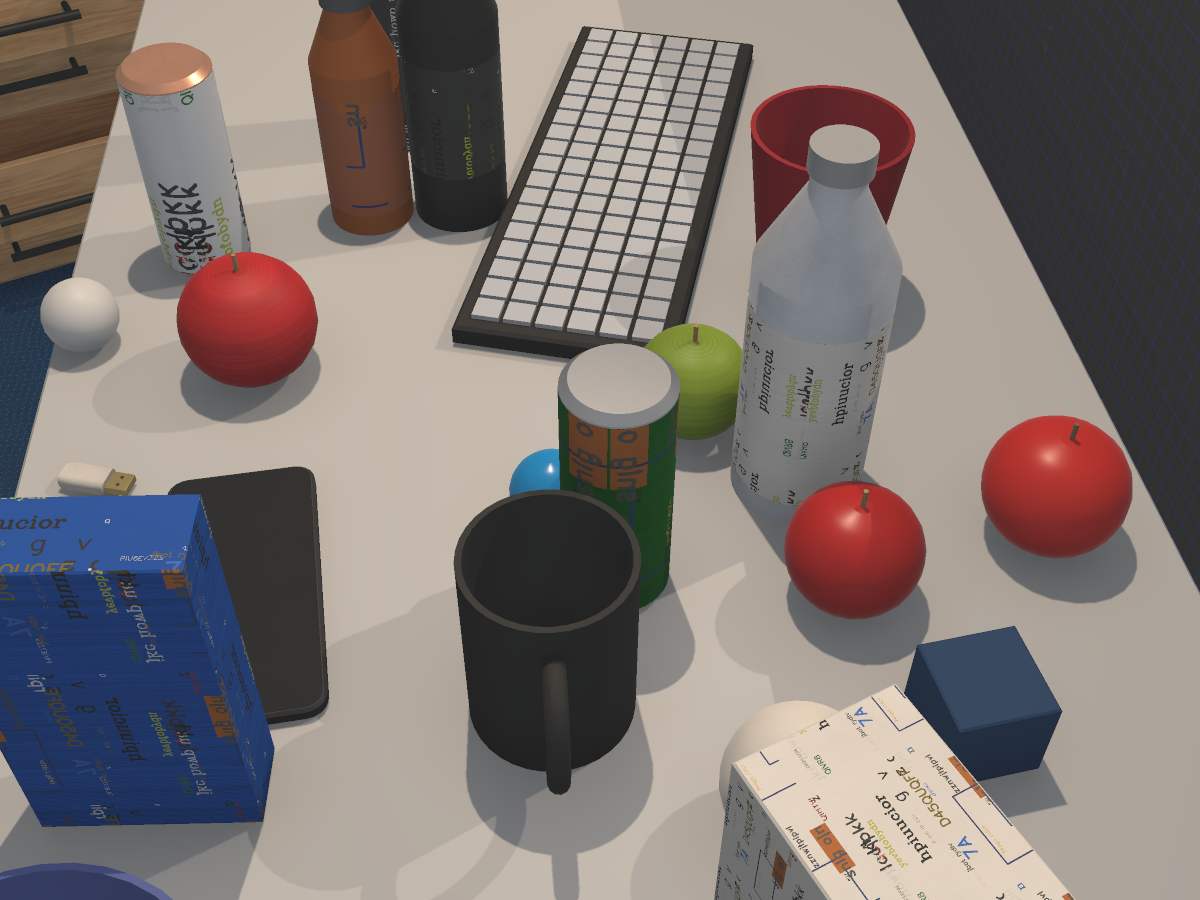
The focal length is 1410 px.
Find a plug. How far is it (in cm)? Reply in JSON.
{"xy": [95, 479], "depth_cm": 73.3}
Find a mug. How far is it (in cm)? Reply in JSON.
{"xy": [549, 585], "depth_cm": 64.6}
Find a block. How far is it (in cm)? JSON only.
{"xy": [985, 701], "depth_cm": 59.4}
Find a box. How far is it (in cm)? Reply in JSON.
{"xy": [125, 666], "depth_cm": 52.1}
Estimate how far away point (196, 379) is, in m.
0.801
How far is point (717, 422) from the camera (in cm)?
73.9
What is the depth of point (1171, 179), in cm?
84.0
